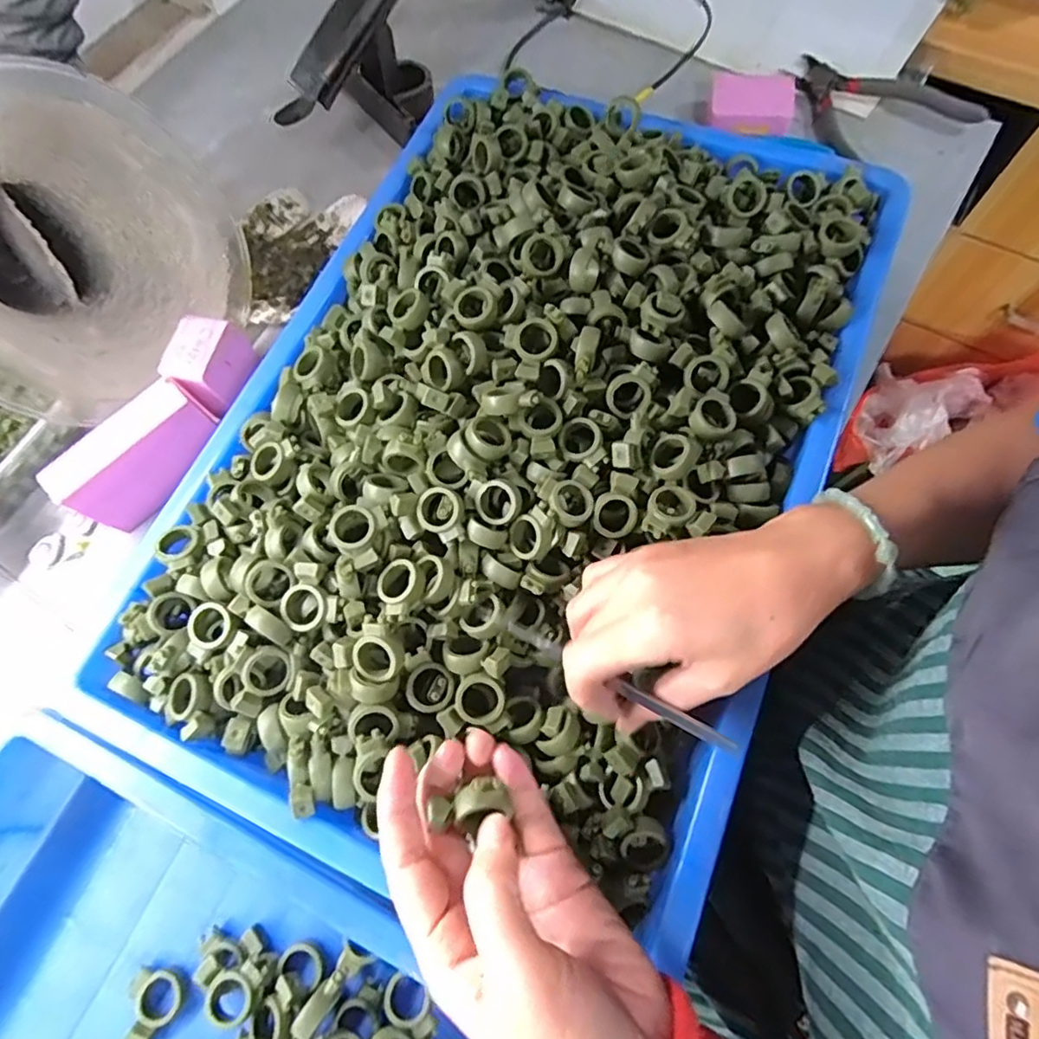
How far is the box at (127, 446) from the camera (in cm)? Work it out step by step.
Endpoints: (57, 505), (192, 397)
Real size ≈ 12.9 cm
Size in pixels = sqrt((192 - 57)^2 + (505 - 397)^2) = 173 px
Focal length ≈ 590 px
Depth = focal length * real size / size in pixels = 590 * 12.9 / 173 = 44.0 cm
